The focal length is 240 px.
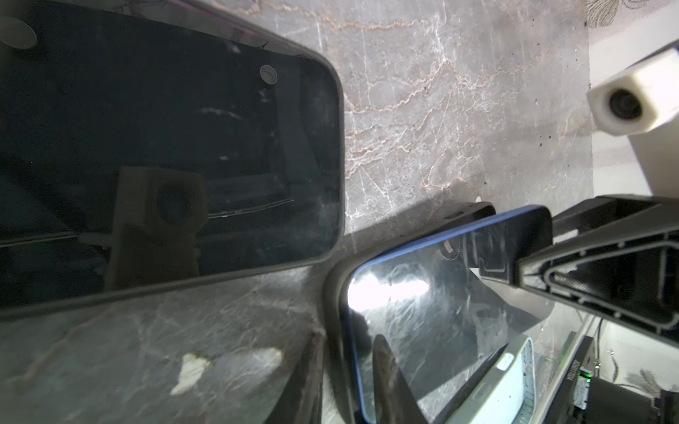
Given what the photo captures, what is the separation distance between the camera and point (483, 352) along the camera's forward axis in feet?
0.432

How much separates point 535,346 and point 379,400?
0.916 ft

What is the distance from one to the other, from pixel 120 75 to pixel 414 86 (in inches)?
5.01

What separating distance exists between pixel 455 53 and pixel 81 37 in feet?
0.598

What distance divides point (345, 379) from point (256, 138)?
0.091m

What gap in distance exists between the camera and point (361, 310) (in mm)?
94

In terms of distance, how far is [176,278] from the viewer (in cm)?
6.4

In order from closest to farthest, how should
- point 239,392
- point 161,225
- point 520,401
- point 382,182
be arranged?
point 161,225
point 239,392
point 382,182
point 520,401

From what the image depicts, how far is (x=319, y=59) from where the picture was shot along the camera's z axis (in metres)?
0.088

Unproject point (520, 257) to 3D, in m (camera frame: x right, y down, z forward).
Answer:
(0.104, 0.027, 0.143)

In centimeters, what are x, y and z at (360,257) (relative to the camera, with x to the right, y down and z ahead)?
(0.6, 1.9, 10.1)

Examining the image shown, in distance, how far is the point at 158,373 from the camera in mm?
69

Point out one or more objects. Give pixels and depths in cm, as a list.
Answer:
- black soft-walled phone case (332, 312): 9.5 cm

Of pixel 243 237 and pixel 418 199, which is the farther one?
pixel 418 199

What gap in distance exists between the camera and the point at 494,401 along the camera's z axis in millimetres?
188

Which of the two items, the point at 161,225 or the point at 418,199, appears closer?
the point at 161,225

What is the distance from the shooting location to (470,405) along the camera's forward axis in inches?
6.23

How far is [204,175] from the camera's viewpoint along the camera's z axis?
0.067 metres
